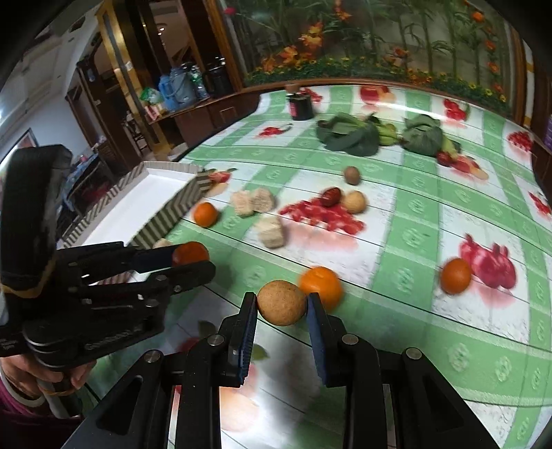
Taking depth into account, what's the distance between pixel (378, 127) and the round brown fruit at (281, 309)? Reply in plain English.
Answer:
Straight line: 31.8 cm.
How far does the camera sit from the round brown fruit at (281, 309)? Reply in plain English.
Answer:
It's 10.3 cm away.
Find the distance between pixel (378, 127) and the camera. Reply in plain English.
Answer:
Depth: 27.3 cm.
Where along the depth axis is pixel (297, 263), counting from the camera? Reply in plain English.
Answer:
Pixel (297, 263) sits about 19.0 cm away.
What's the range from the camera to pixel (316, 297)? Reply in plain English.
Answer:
Around 10.8 cm.
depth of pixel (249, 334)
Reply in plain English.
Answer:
Looks like 8.8 cm.
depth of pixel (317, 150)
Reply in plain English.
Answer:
31.2 cm from the camera.
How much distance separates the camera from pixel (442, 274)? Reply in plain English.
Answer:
Around 13.2 cm.
